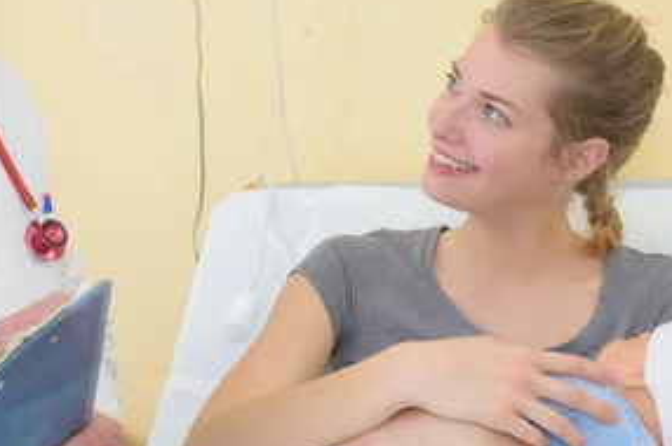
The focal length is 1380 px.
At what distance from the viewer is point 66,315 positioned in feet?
4.41

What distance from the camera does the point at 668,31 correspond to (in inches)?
87.6

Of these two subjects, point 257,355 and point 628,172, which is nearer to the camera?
point 257,355

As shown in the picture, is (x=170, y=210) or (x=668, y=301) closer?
(x=668, y=301)

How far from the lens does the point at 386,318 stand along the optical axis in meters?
1.76

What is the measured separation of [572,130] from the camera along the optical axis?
1.71 metres

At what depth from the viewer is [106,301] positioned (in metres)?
1.49

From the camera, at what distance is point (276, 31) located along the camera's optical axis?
2384 millimetres

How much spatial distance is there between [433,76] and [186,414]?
0.74 m

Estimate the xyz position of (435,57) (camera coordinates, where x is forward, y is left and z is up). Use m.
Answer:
(2.33, -0.17, 0.28)

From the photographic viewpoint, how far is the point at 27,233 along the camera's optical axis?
66.4 inches

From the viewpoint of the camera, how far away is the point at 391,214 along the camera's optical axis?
6.77 ft

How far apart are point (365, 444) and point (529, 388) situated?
0.19m

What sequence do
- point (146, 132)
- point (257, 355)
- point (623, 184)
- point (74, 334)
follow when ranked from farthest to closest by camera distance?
1. point (146, 132)
2. point (623, 184)
3. point (257, 355)
4. point (74, 334)

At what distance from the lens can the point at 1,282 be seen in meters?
1.60

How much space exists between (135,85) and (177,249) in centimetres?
31

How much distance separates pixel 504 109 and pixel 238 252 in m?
0.59

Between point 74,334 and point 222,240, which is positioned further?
point 222,240

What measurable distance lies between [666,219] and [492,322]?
0.37 m

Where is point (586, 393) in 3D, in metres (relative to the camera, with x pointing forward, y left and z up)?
(1.49, -0.27, -0.18)

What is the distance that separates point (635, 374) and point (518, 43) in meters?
0.43

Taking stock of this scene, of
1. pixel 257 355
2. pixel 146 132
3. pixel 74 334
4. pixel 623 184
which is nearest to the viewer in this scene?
pixel 74 334

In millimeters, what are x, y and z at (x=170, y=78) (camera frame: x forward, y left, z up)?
(2455, 296, 258)
